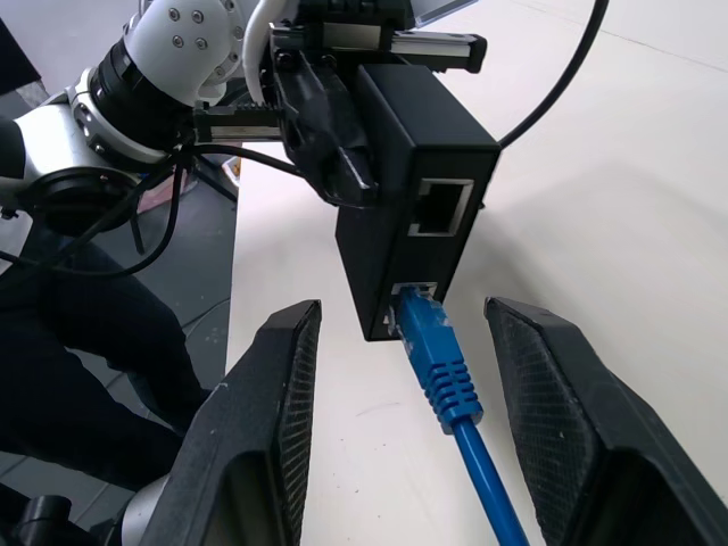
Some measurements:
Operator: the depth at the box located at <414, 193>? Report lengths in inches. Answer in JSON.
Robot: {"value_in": 4.0}
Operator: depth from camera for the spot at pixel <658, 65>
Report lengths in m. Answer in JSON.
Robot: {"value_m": 0.329}
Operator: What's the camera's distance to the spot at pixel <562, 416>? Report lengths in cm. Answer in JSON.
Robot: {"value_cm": 6.5}
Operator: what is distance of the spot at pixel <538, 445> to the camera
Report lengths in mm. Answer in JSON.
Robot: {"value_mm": 73}
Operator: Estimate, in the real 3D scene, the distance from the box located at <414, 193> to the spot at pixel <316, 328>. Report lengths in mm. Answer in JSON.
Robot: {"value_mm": 38}
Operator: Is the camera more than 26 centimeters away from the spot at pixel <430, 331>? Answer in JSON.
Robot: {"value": false}
